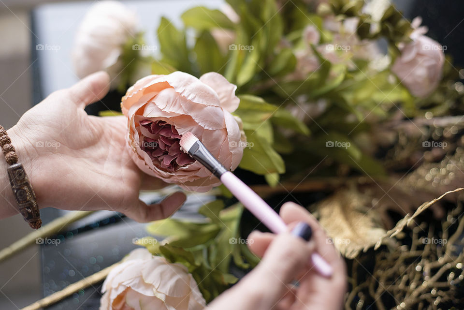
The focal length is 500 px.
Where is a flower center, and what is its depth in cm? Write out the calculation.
Location: (163, 145)
Opposite edges: (142, 120), (181, 166)
Span in the image = √((181 − 142)² + (166 − 120)²) = 60 px
Real span ≈ 4.1 cm
Distance from the camera = focal length × real span ÷ span in the image = 500 × 4.1 ÷ 60 = 34.2 cm
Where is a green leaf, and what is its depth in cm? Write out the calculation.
Location: (184, 232)
Opposite edges: (146, 228), (217, 234)
Span in the image = √((217 − 146)² + (234 − 228)²) = 71 px
Real span ≈ 5.9 cm
Distance from the camera = focal length × real span ÷ span in the image = 500 × 5.9 ÷ 71 = 41.5 cm
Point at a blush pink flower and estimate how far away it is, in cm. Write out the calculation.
Location: (181, 117)
Opposite edges: (123, 96), (241, 155)
Span in the image = √((241 − 123)² + (155 − 96)²) = 132 px
Real span ≈ 8.8 cm
Distance from the camera = focal length × real span ÷ span in the image = 500 × 8.8 ÷ 132 = 33.3 cm
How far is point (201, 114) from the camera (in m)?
0.328
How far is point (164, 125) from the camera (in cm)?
33.9
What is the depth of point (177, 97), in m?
0.328
